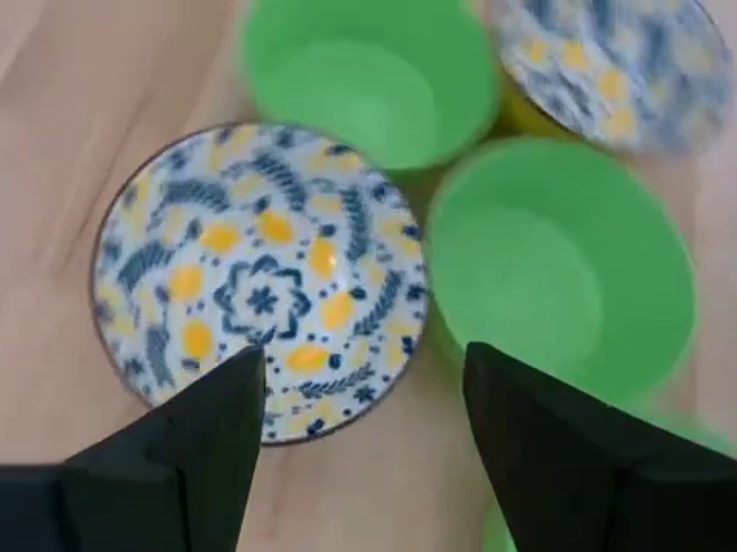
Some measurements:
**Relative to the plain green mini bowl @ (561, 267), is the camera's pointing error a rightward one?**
no

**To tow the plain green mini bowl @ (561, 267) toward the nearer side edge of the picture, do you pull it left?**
no

